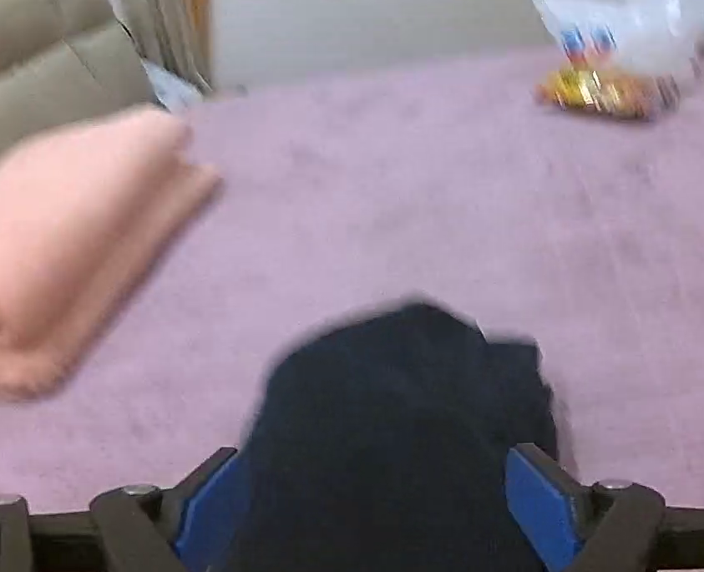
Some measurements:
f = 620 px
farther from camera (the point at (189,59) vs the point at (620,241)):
The point at (189,59)
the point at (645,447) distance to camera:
458mm
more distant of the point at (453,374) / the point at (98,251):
The point at (98,251)
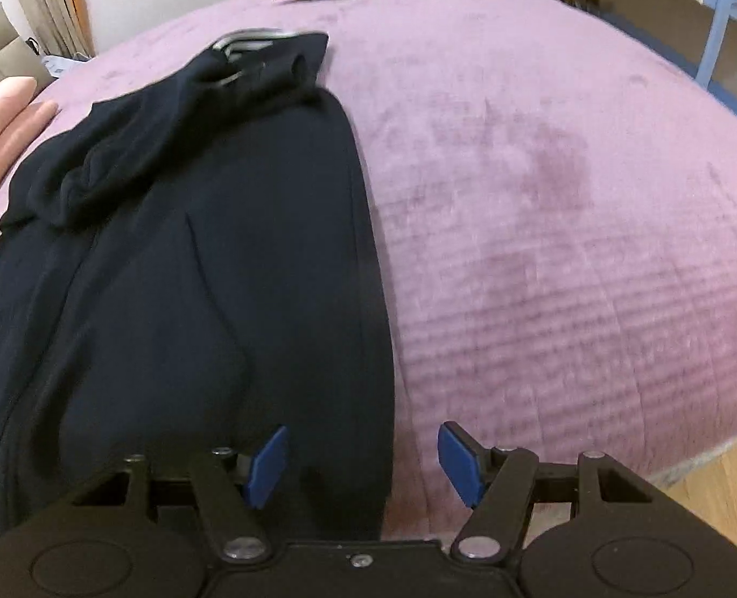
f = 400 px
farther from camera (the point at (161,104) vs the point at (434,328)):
The point at (161,104)
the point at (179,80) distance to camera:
362mm
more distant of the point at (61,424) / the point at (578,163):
The point at (578,163)
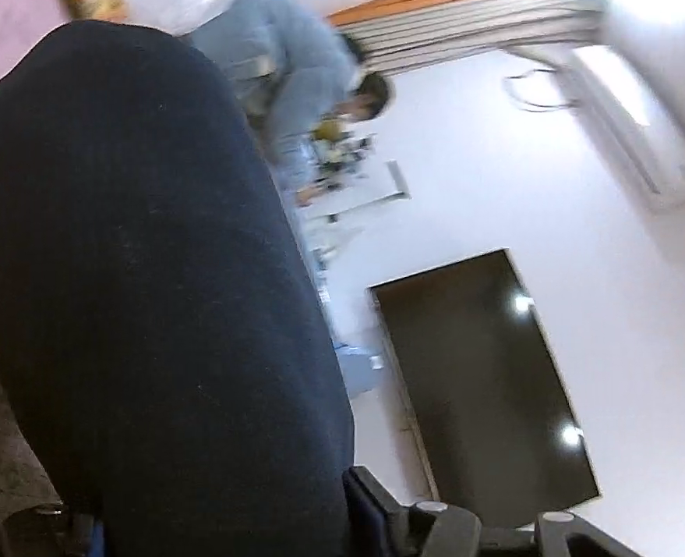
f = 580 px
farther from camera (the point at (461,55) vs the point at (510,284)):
The point at (461,55)
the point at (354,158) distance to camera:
2386mm
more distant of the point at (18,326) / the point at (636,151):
The point at (636,151)
